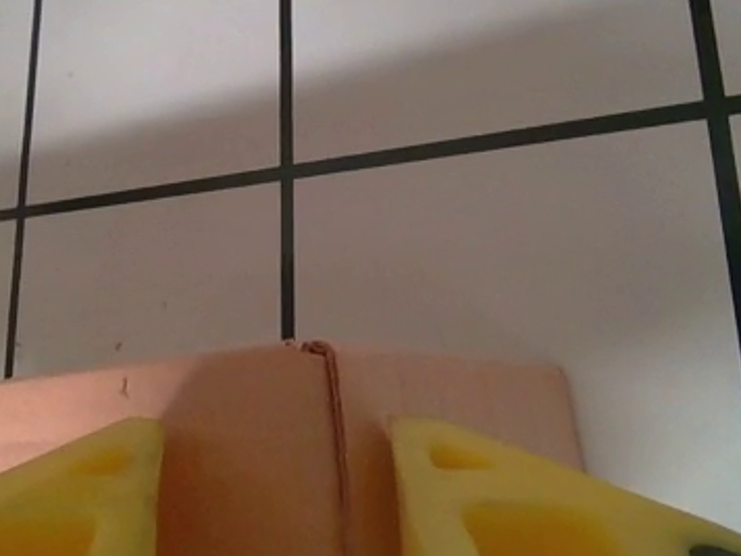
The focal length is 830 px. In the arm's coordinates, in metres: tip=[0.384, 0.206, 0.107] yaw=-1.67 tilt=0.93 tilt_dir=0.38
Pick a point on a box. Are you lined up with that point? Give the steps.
Box: at (275, 496)
Going straight down, the gripper lands at: (277, 466)
Gap right in the image ≈ 0.004 m
Gap up in the image ≈ -0.003 m
Image right, in the arm's axes = (cos(yaw), sin(yaw)) = (cos(-1.67), sin(-1.67)) = (-0.099, -0.995)
Image up, in the arm's axes = (-sin(yaw), cos(yaw)) = (0.995, -0.099)
Move = gap right × image right + gap up × image up = 0.004 × (-0.099, -0.995) + (-0.003) × (0.995, -0.099) = (-0.003, -0.004) m
New position = tip + move = (0.384, 0.206) + (-0.003, -0.004) = (0.381, 0.202) m
Distance to move = √((-0.003)² + (-0.004)²) = 0.005 m
Lined up (within 0.02 m)? 0.005 < 0.02, so yes
